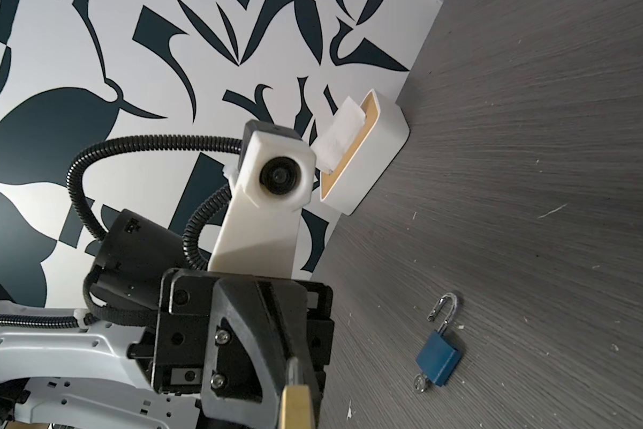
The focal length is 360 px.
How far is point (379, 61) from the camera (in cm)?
72.1
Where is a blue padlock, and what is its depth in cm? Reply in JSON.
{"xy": [439, 356], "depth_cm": 32.1}
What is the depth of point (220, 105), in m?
0.680
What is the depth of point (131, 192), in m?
0.682
